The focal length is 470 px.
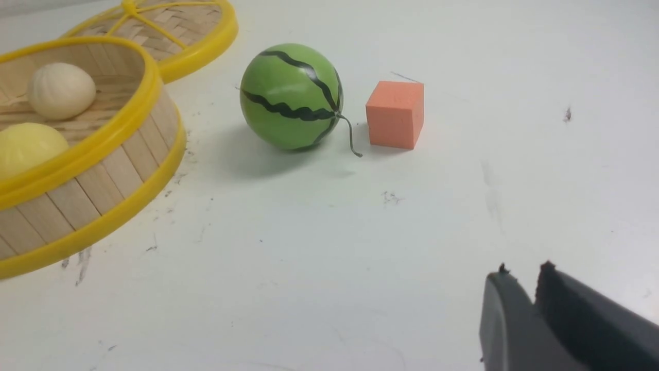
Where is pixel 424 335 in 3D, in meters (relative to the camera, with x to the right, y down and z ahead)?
(0.046, 0.077, 0.253)

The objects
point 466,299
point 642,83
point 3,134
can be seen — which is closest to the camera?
point 466,299

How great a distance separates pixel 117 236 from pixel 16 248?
2.41 inches

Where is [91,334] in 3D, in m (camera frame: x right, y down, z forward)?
(-0.150, 0.085, 0.285)

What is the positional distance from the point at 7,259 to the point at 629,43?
1.759 feet

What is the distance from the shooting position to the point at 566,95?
0.39 m

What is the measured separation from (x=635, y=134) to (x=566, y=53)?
0.12m

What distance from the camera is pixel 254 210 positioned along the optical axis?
342 mm

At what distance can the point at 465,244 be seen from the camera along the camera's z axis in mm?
293

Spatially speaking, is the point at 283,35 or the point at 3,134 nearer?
the point at 3,134

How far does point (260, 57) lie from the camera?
34.4cm

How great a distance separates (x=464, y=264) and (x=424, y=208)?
5.2 centimetres

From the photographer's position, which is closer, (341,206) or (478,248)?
(478,248)

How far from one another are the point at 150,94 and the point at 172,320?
0.17m

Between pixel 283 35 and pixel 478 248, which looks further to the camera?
pixel 283 35

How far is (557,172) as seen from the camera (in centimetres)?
32.6

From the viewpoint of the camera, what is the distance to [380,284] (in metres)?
0.28

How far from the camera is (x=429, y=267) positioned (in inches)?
11.18

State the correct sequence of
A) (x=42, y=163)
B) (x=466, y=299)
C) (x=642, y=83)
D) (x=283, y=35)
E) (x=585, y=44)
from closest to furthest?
(x=466, y=299), (x=42, y=163), (x=642, y=83), (x=585, y=44), (x=283, y=35)

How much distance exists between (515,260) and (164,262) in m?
0.23

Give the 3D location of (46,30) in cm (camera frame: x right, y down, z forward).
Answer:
(-42.4, -23.6, 67.7)

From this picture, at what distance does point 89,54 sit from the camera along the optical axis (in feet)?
1.45

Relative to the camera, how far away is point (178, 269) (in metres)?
0.31
